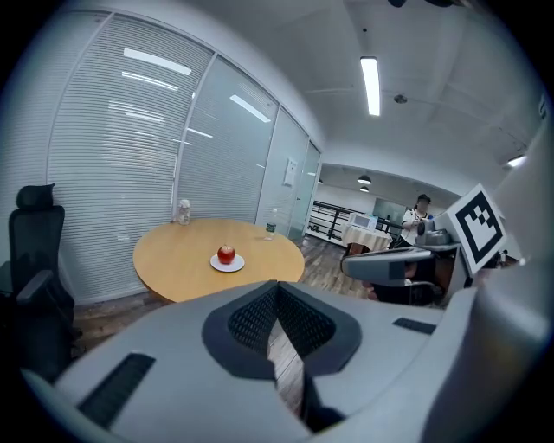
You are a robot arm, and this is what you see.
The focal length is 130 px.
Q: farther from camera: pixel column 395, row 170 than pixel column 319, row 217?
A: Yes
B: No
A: B
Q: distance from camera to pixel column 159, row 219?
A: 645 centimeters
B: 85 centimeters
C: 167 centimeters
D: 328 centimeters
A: B
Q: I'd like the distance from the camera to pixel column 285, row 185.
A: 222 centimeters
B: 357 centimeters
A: A
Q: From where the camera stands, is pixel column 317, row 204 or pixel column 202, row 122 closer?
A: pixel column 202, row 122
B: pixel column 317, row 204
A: A
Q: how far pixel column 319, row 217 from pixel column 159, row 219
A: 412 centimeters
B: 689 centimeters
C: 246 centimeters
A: A
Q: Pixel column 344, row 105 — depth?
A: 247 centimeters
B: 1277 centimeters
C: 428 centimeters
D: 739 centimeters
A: A
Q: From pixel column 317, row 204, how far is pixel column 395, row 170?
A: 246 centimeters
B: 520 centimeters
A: A
